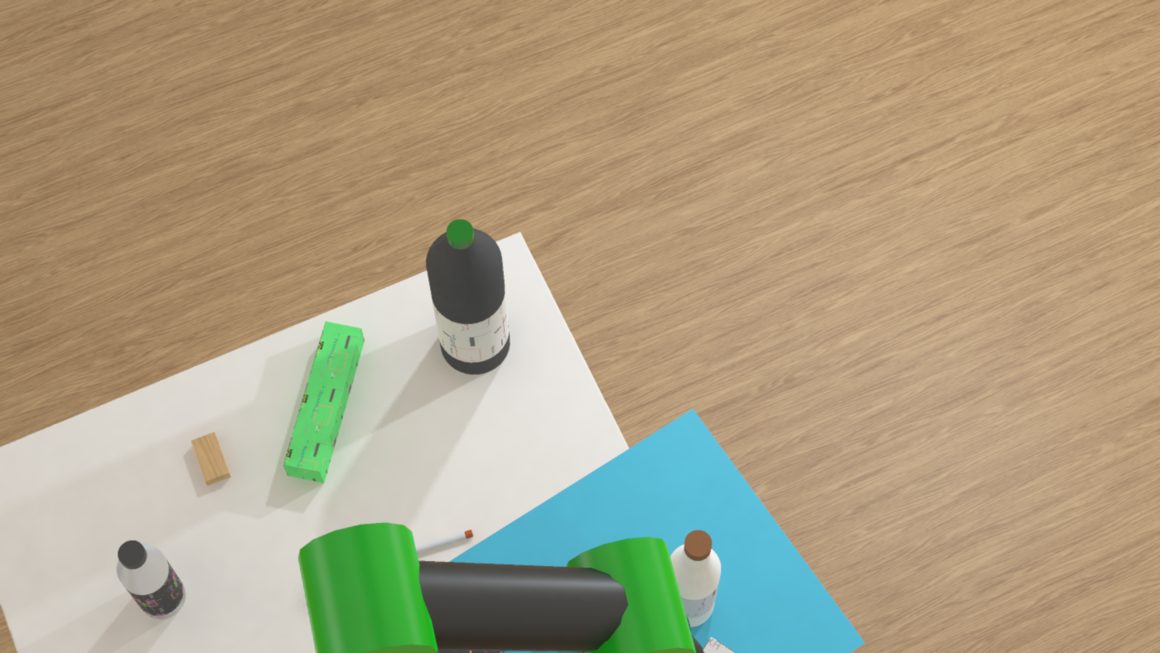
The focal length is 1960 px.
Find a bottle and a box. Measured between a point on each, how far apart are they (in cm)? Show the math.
Bottle: pixel (150, 579), depth ≈ 220.1 cm
Box: pixel (324, 402), depth ≈ 238.5 cm
Gap in the image plane ≈ 25.8 cm
Depth gap = 238.5 - 220.1 = 18.4 cm
Distance = sqrt(gap in the image plane^2 + depth gap^2) = sqrt(25.8^2 + 18.4^2) = 31.7 cm
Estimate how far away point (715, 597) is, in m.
2.266
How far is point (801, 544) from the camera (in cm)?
304.2
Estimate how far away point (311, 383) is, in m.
2.395
